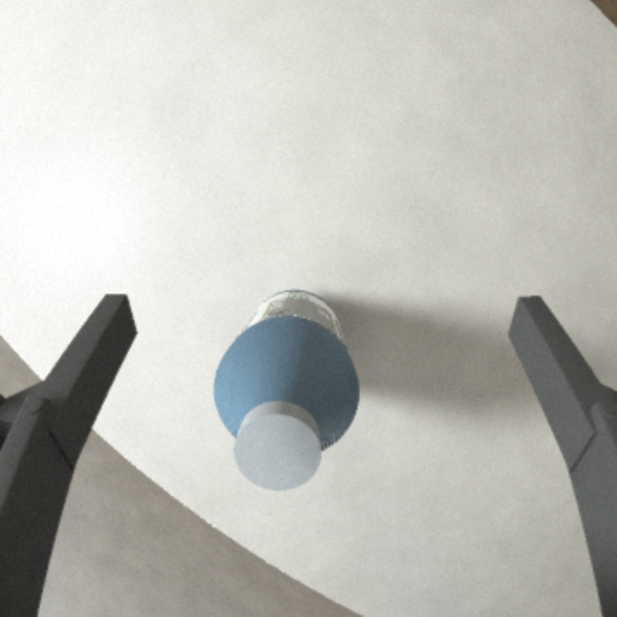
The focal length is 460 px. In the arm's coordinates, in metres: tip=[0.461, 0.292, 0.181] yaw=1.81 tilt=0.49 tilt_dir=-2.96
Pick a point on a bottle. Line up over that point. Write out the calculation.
Bottle: pixel (287, 375)
Where the gripper would land: (313, 269)
Error right in the image ≈ -0.012 m
Error up in the image ≈ -0.032 m
Image right, in the arm's axes = (cos(yaw), sin(yaw)) = (cos(1.81), sin(1.81)) = (-0.237, 0.972)
Image up, in the arm's axes = (-sin(yaw), cos(yaw)) = (-0.972, -0.237)
Move = error right · image right + error up · image up = -0.012 · (-0.237, 0.972) + (-0.032) · (-0.972, -0.237) = (0.034, -0.004) m
New position = tip + move = (0.461, 0.292) + (0.034, -0.004) = (0.495, 0.288) m
Distance to move = √(0.034² + (-0.004)²) = 0.034 m
Lined up before moving (within 0.02 m)? 0.034 ≥ 0.02, so no
